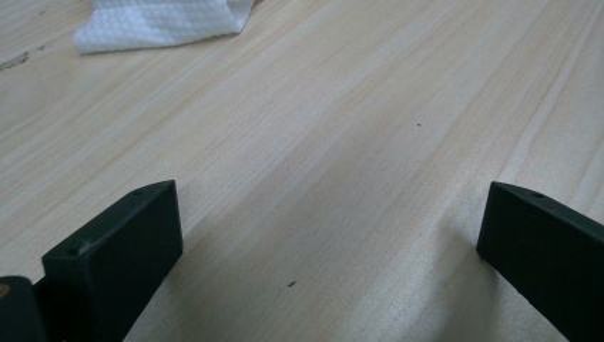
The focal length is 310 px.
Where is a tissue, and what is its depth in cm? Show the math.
Position in the image: (160, 22)
Endpoints: (81, 27), (244, 27)
Size in pixels = 244 - 81 = 163 px
Real size ≈ 6.9 cm
Distance = focal length × real size / size in pixels = 310 × 6.9 / 163 = 13.1 cm
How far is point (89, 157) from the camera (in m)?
0.113
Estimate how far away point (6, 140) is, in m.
0.116
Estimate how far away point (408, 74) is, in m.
0.132
